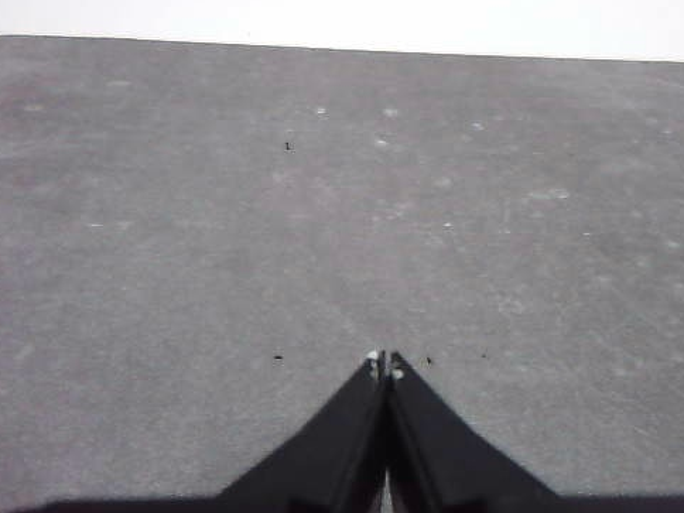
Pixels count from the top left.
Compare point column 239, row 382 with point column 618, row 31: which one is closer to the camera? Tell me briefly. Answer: Point column 239, row 382 is in front.
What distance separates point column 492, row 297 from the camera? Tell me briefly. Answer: It's roughly 36 cm from the lens.
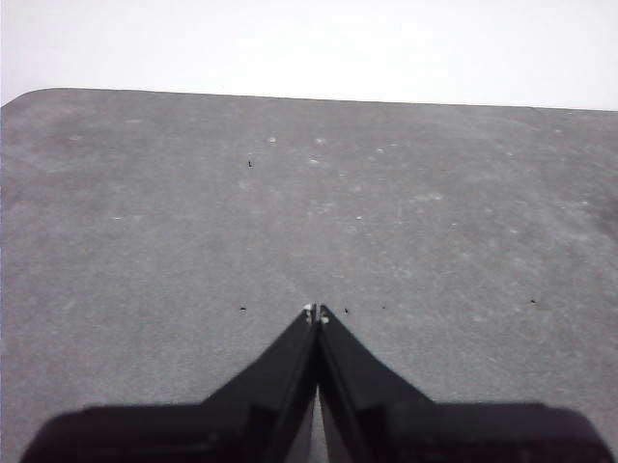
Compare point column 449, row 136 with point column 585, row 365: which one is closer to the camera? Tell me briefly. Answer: Point column 585, row 365 is in front.
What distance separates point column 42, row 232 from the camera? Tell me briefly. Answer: It's roughly 38 cm from the lens.
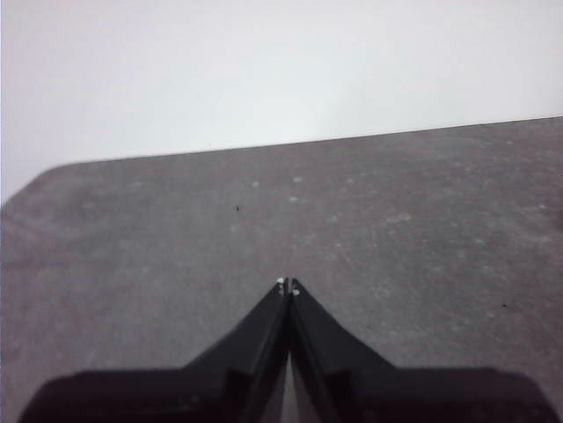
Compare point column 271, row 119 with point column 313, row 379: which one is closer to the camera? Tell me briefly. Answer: Point column 313, row 379 is in front.
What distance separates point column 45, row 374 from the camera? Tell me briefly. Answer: It's roughly 31 cm from the lens.
